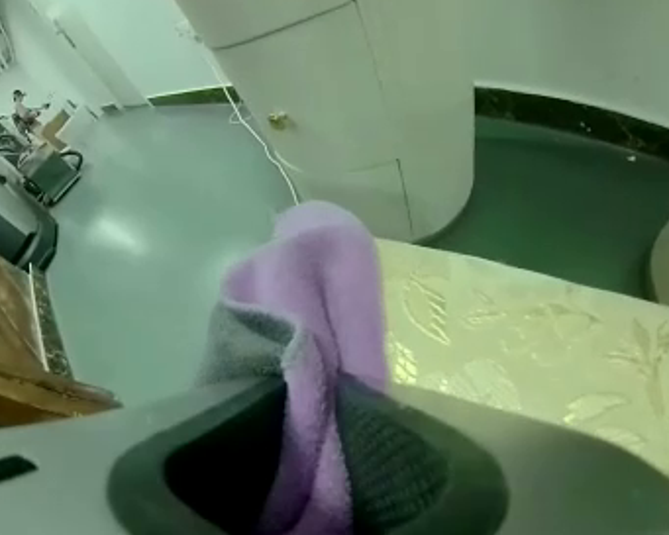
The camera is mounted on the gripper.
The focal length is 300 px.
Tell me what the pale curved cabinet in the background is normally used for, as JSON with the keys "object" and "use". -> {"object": "cabinet", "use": "storing things"}
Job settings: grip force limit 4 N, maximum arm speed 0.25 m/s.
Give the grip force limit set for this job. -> 4 N
Would you say the spot at column 93, row 118 lies more than 200 cm from where the camera is? Format: JSON -> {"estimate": true}
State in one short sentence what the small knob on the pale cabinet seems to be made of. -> The knob seems to be made of brass-coloured metal.
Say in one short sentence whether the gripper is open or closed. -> The gripper is closed on a purple and grey cloth.
Find the distance between the cloth seen at column 324, row 306 and the camera. Report lengths in cm. Format: JSON -> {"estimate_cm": 12.5}
